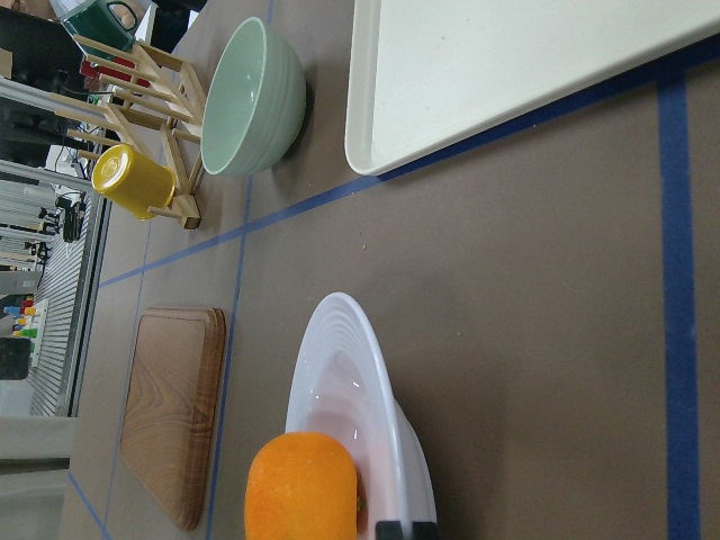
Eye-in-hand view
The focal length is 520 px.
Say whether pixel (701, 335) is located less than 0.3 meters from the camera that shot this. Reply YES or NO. YES
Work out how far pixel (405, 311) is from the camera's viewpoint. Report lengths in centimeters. 29.6 centimeters
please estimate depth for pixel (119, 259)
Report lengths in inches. 39.0 inches
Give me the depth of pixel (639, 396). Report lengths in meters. 0.185 meters
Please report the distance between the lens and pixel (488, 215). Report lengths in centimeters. 25.7 centimeters
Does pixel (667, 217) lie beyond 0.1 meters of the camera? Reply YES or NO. YES
